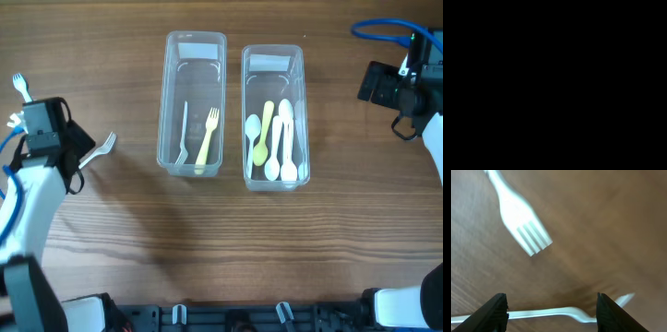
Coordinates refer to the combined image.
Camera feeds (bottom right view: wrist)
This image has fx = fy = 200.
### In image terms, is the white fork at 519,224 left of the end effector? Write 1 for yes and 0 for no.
1

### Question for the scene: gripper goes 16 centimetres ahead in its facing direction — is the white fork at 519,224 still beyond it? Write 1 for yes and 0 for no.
0

